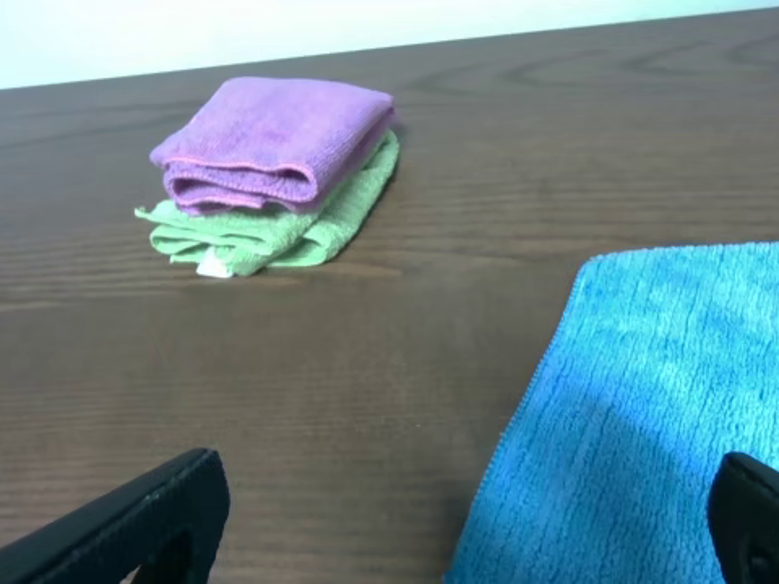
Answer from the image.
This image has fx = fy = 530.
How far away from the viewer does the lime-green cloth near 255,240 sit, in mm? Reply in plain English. The distance from the camera to the lime-green cloth near 255,240 is 311 mm.
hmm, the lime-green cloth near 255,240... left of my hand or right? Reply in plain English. With the gripper as reference, the lime-green cloth near 255,240 sits to the left.
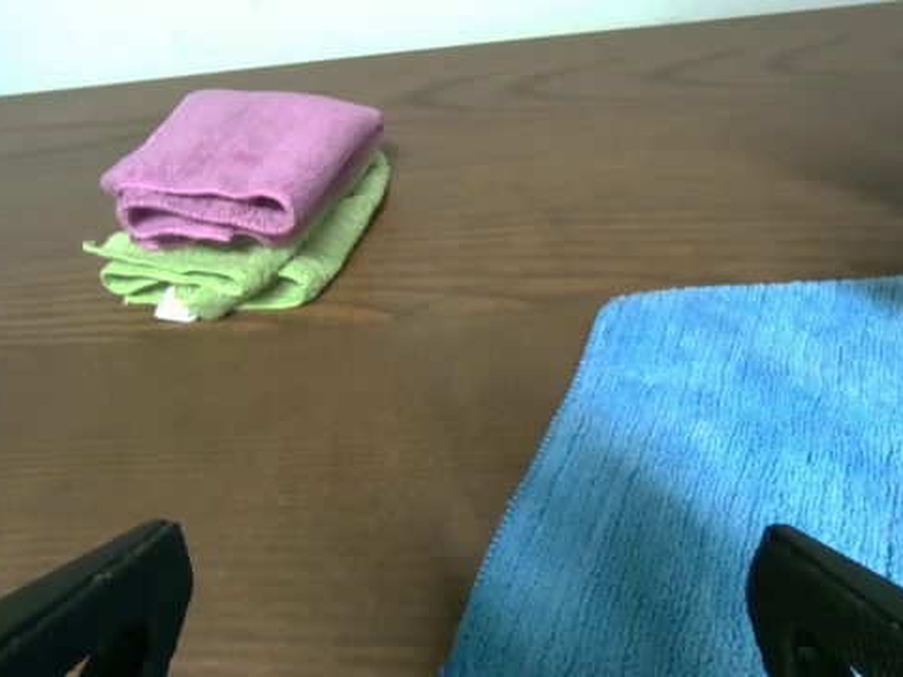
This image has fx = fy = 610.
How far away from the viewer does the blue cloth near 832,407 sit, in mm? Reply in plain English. The distance from the camera to the blue cloth near 832,407 is 256 mm.
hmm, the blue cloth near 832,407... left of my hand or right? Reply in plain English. With the gripper as reference, the blue cloth near 832,407 sits to the right.
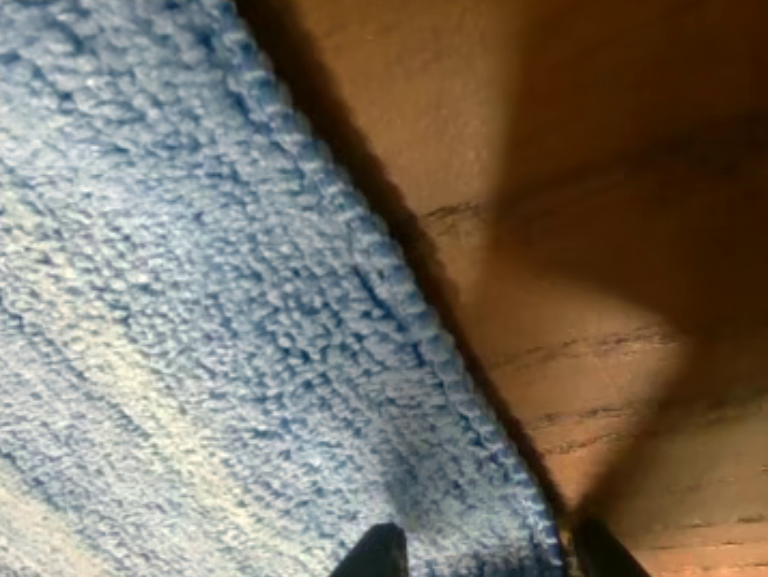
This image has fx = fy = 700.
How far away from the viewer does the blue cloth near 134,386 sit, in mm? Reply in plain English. The distance from the camera to the blue cloth is 95 mm.
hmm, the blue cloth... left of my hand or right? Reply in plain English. With the gripper as reference, the blue cloth sits to the left.
